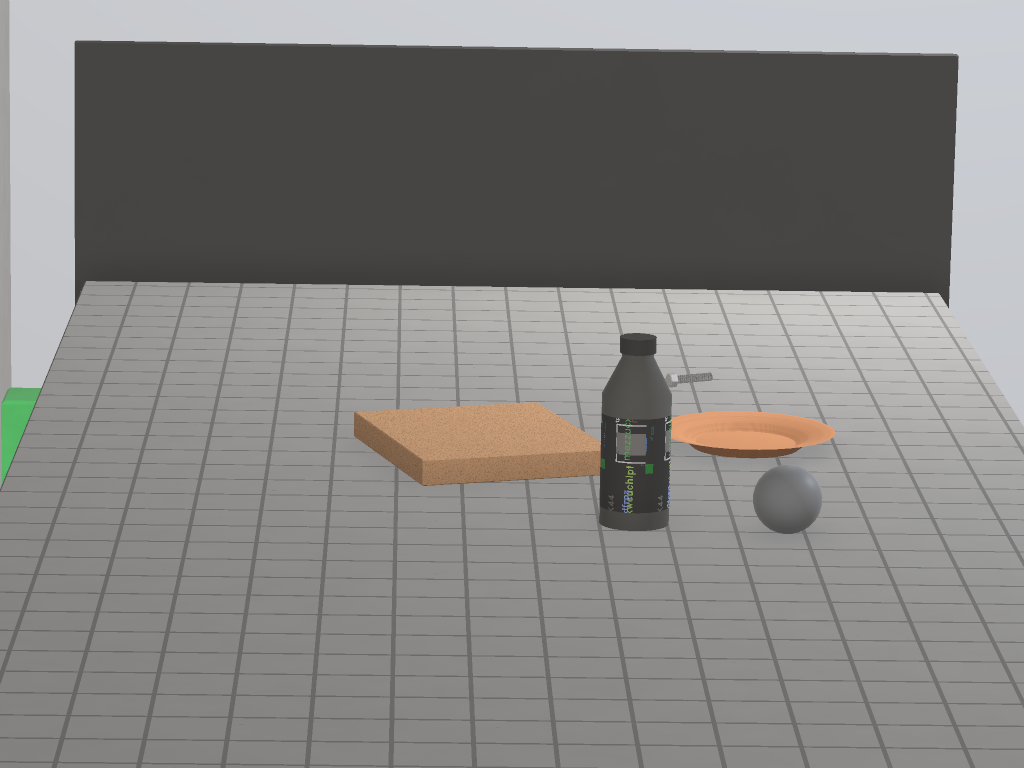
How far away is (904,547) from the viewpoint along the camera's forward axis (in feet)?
11.571

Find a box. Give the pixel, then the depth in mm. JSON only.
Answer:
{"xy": [479, 443], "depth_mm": 3771}

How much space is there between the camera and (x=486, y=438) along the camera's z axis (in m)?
3.791

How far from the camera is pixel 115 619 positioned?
3.262 meters

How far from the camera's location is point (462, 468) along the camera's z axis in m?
3.717

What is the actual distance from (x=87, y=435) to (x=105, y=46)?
79.2 cm

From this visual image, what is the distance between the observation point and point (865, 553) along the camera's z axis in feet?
11.499

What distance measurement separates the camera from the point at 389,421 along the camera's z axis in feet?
12.637

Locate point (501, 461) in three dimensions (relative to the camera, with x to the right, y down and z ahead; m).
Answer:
(-0.009, 0.066, 3.727)

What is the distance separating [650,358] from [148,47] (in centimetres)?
116.9

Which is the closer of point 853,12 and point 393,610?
point 393,610

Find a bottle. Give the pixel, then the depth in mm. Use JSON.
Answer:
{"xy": [635, 440], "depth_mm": 3549}

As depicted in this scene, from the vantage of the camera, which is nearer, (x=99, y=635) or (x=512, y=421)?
(x=99, y=635)

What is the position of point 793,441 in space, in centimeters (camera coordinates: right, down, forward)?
(25.1, 5.1, 388.9)

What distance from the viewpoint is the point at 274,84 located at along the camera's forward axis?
4.574 metres

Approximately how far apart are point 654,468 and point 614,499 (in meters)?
0.042

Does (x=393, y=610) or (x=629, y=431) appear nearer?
(x=393, y=610)

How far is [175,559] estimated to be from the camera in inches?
135.61

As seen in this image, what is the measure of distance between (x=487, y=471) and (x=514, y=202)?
0.920 meters
